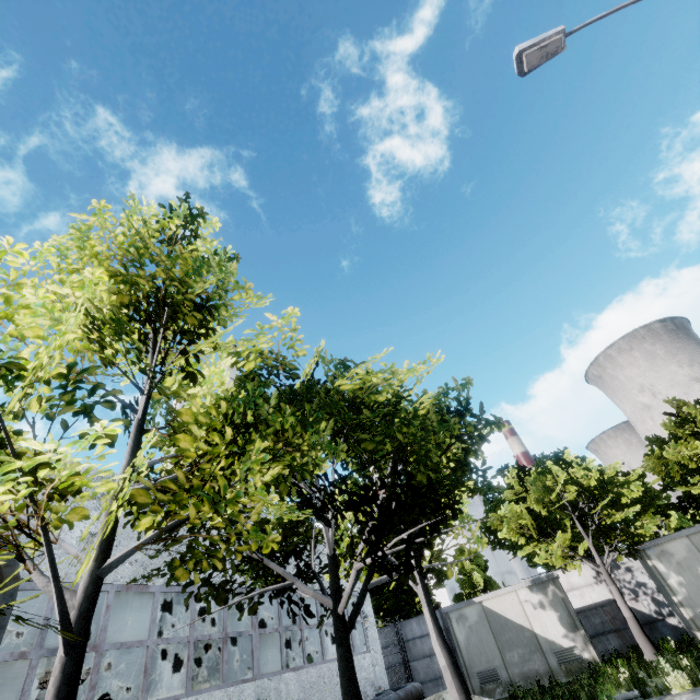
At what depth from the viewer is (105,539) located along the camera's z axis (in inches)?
146

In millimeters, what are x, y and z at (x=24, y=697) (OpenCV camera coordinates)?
(-6290, 6713, 6766)

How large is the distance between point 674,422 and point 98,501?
27.3 metres

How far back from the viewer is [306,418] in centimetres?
521

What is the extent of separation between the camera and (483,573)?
27.6 meters

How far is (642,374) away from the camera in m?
76.6

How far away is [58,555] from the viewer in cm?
825

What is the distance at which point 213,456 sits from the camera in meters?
4.35

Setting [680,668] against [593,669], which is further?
[593,669]

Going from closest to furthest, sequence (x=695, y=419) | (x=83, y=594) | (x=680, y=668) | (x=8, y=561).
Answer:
1. (x=83, y=594)
2. (x=8, y=561)
3. (x=680, y=668)
4. (x=695, y=419)

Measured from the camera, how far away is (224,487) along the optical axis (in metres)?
3.51

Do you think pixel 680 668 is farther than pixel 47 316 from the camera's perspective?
Yes

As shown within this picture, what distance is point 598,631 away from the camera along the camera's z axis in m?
16.8

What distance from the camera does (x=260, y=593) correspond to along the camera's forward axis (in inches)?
265

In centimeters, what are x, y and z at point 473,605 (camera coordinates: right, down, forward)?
(582, 1209, 1656)

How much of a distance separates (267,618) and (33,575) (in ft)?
73.6

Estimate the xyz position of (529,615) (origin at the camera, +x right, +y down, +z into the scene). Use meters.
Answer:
(7.93, 11.69, 15.42)

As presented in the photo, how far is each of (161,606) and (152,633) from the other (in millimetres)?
12798

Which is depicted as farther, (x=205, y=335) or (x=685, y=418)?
(x=685, y=418)

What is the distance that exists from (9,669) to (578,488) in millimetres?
35416

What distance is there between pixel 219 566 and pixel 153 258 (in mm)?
3630

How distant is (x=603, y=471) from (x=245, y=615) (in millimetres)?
21888

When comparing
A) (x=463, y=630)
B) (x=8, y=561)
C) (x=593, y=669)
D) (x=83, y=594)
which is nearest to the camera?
(x=83, y=594)
